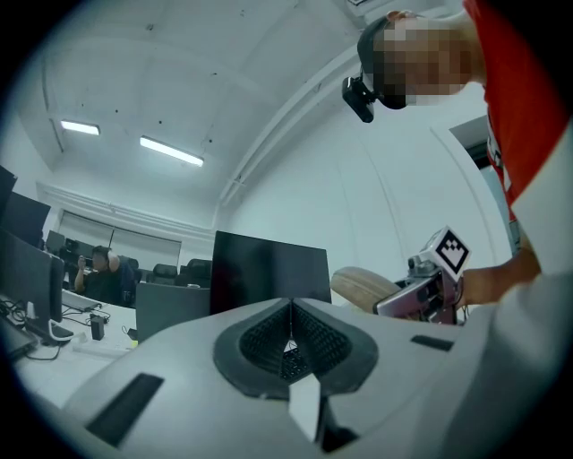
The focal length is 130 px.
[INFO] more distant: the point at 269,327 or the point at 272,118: the point at 272,118
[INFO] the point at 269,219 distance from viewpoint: 1.85 m
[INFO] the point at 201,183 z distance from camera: 3.06 m
